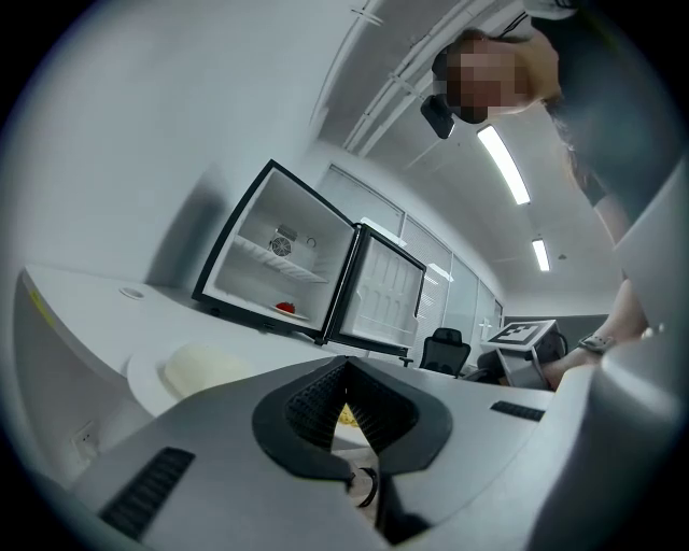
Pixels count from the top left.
[request] How far is it from the point at (x=311, y=249) over to the point at (x=286, y=373)? (in centimeters) Round it. Write numbers in words.
[reply] Seventy-two centimetres
[request] How far is it from the point at (x=430, y=307) over to the point at (x=451, y=302)? (in centimeters) Round it. Write numbers in words.
[reply] Fifty-four centimetres
[request] How far is it from the point at (x=452, y=171) over to the point at (x=453, y=291)? (in centimeters) Round it. Write numbers in words.
[reply] Two hundred centimetres
